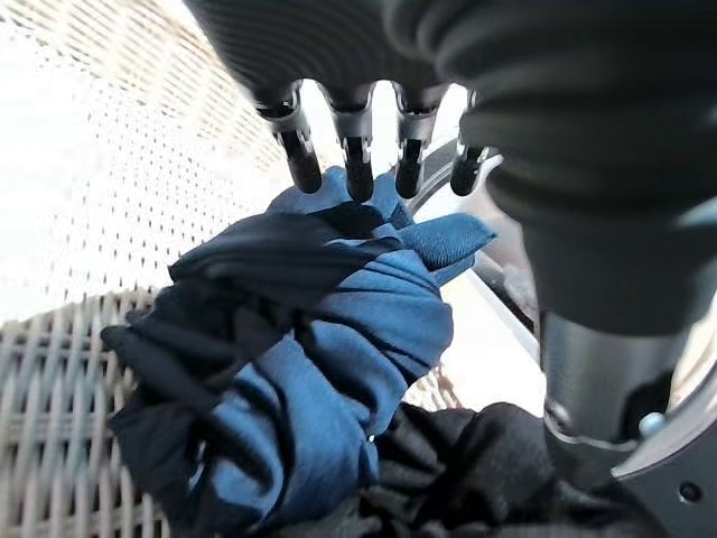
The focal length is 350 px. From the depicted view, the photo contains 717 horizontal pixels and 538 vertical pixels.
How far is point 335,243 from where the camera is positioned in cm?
14.7

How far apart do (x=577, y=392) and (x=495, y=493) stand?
0.245 ft

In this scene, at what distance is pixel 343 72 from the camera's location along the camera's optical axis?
0.075 metres

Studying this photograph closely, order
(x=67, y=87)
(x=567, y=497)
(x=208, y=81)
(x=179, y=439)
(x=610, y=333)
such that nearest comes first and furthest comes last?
1. (x=610, y=333)
2. (x=179, y=439)
3. (x=567, y=497)
4. (x=67, y=87)
5. (x=208, y=81)

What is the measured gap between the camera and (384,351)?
14.3 centimetres

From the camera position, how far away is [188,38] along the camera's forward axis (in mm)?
236

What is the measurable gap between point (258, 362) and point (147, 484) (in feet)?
0.149

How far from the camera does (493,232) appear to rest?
0.590 feet

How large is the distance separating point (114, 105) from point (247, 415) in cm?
22.9

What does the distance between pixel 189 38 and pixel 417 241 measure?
8.31 inches

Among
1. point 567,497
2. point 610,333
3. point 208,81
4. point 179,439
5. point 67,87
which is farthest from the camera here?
point 208,81

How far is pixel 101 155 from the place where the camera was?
0.191 meters

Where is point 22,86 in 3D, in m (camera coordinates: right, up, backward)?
(-0.178, 0.105, -0.179)

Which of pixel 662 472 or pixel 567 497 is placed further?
pixel 662 472

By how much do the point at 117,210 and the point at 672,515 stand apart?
1.186 feet

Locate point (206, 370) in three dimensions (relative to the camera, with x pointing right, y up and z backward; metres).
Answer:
(-0.055, -0.028, -0.121)

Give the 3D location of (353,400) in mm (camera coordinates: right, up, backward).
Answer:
(-5, -44, -138)

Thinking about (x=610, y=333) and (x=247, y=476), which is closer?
(x=610, y=333)

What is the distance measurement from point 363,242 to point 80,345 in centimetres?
11.2

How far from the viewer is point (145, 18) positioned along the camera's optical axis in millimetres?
219

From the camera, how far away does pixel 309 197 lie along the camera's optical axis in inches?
6.70

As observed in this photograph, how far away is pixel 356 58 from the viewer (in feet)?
0.235

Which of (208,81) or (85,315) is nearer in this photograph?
(85,315)
